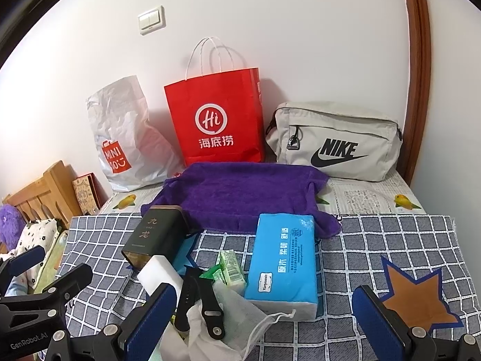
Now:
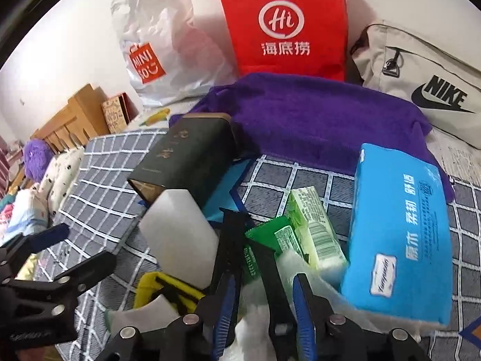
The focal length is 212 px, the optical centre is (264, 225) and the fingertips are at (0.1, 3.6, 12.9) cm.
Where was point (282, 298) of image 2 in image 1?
[216, 301]
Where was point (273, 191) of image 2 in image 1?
[212, 252]
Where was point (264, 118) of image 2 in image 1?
[204, 202]
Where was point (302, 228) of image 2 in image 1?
[225, 269]
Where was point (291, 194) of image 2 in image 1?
[220, 253]
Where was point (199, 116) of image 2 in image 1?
[161, 208]
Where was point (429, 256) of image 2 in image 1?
[294, 269]
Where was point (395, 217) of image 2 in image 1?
[273, 253]
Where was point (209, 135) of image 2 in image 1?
[169, 221]
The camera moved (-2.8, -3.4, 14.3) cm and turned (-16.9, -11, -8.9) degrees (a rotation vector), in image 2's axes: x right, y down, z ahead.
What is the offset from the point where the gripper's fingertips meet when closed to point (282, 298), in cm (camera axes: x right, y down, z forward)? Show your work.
Match in image 1: (216, 301)
Lens distortion: small
Without the rotation = (216, 301) rotated by (16.9, 11, 8.9) degrees = (253, 230)
Disparity in y = 230 - 298 = -68 px
Pixels from centre = 230 - 225 = 5 px
Depth = (focal length × move down - pixels from centre × move ahead) / disparity = (212 × (-3.4) - 5 × 14.3) / (-68) = (-720.8 - 71.5) / (-68) = -792.3 / (-68) = 11.7 cm
Right of the camera ≈ 1.1 cm
Down from the camera ≈ 4.2 cm
From the fingertips = (right, down, depth) - fingertips = (1.1, 4.2, 11.7) - (0.1, 3.6, 12.9) = (1.0, 0.6, -1.2) cm
Is that point where the fingertips would close? yes
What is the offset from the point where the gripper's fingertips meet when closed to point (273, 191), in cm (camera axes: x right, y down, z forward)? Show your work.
Match in image 1: (212, 252)
Lens distortion: too large to triangulate
Depth by eye ≈ 22.7 cm
Right of the camera = (x - centre x) × depth / focal length = (273 - 264) × 22.7 / 212 = 1.0 cm
Down from the camera = (y - centre y) × depth / focal length = (191 - 225) × 22.7 / 212 = -3.6 cm
From the fingertips = (right, down, depth) - fingertips = (1.0, -3.6, 22.7) - (0.1, 3.6, 12.9) = (0.9, -7.2, 9.8) cm
Is that point where the fingertips would close? no
